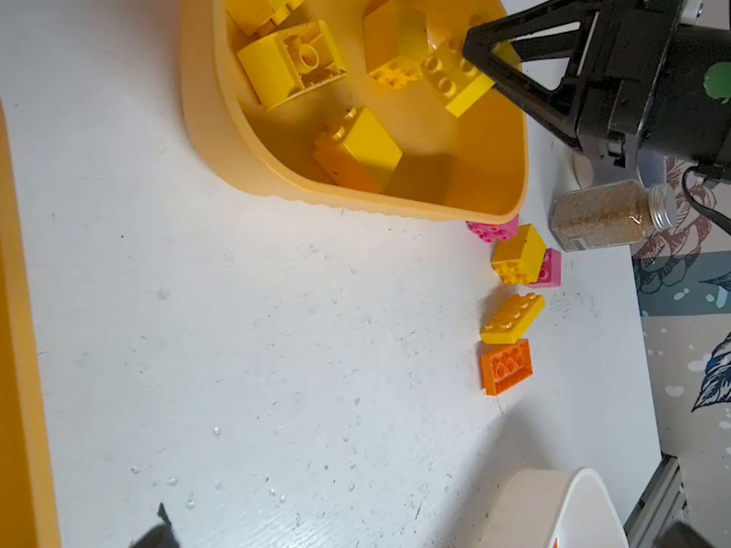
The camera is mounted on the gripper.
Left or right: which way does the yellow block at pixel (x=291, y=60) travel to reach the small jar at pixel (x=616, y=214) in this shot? Right.
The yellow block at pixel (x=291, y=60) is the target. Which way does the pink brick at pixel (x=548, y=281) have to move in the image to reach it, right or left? Left.
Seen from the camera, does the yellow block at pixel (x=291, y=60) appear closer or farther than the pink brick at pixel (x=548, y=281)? Closer.
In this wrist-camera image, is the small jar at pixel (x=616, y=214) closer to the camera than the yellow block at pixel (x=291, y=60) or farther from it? Farther.
